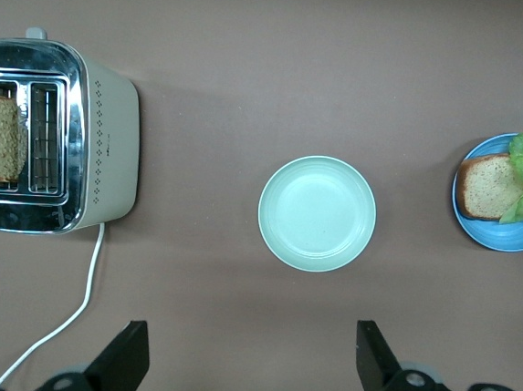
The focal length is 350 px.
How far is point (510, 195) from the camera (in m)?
0.583
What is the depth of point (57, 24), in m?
0.619
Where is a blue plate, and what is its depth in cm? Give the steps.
Position in the image: (316, 204)
Edge pixels: (258, 213), (375, 213)
Size in the image = 375 − 258 = 117 px
Physical size ≈ 19.9 cm
Depth = focal length × physical size / size in the image = 350 × 19.9 / 117 = 59.5 cm
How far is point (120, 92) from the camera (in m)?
0.542
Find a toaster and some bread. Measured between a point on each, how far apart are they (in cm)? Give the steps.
Toaster: at (78, 108), depth ≈ 44.4 cm
Bread: at (488, 186), depth ≈ 57.8 cm
Offset in the image plane ≈ 60.7 cm
Depth offset = 57.8 − 44.4 = 13.4 cm
Total distance = √(offset in the image plane² + depth offset²) = √(60.7² + 13.4²) = 62.2 cm
